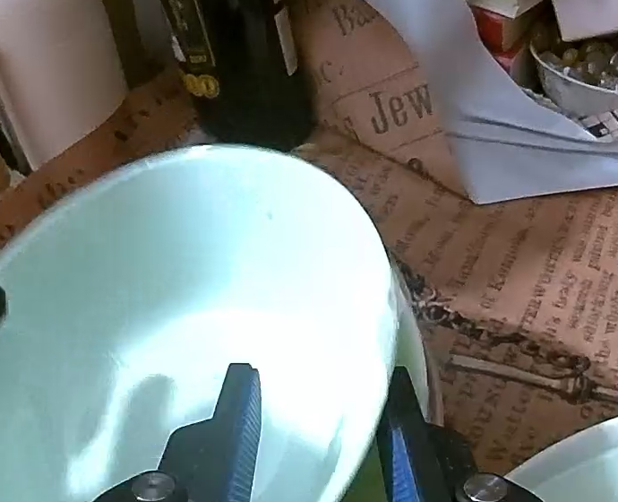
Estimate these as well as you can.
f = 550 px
The distance between the lens and the spot at pixel (457,272) is 9.7 inches.
Measured from the camera, the spot at pixel (15,132) is 12.4 inches away.
In this image, the depth of the spot at pixel (442,309) is roughly 9.1 inches.
Measured from the camera, the spot at pixel (503,350) is 8.3 inches away.
